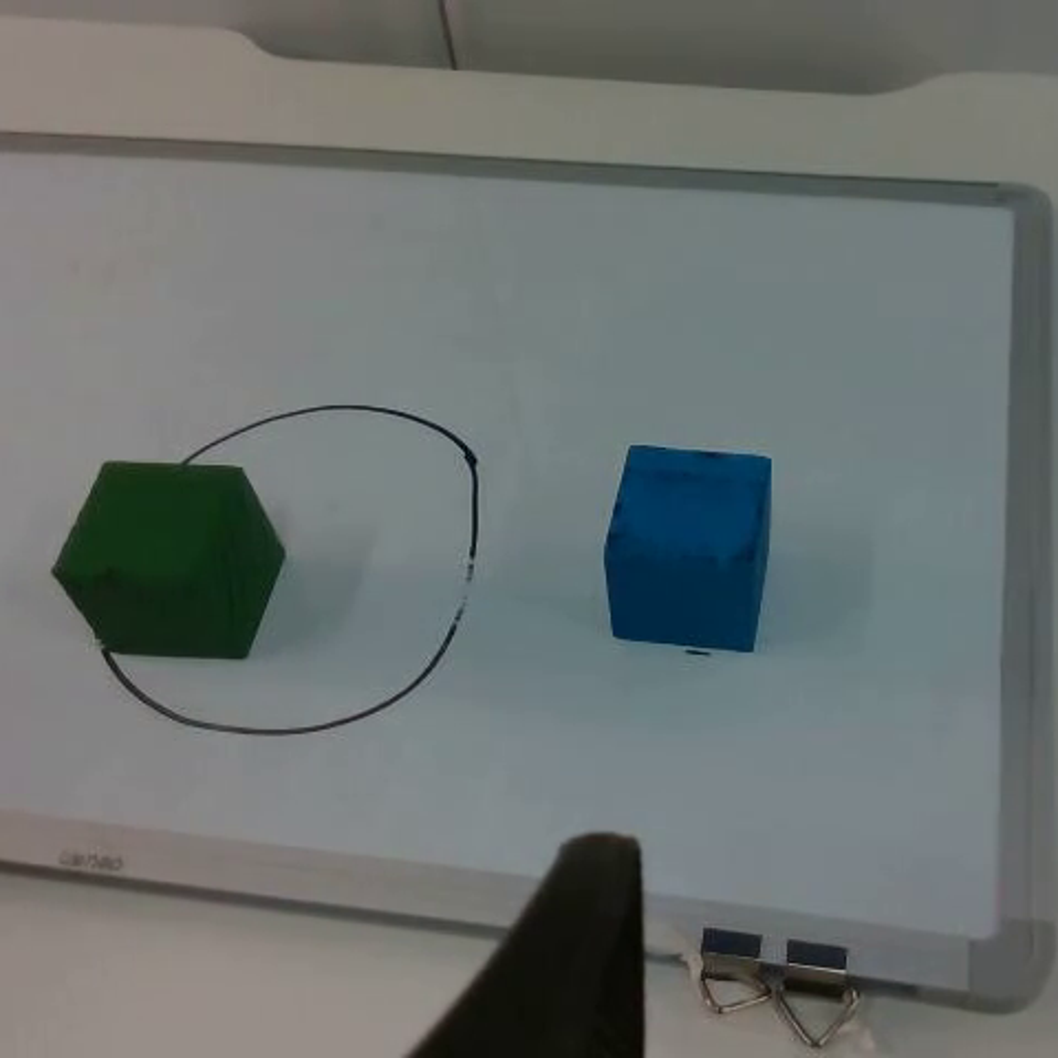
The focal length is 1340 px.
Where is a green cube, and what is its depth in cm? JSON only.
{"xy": [166, 565], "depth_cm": 44.2}
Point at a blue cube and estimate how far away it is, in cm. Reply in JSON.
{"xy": [688, 547], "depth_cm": 43.5}
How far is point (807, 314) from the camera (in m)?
0.585
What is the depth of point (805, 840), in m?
0.423
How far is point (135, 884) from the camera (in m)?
0.431
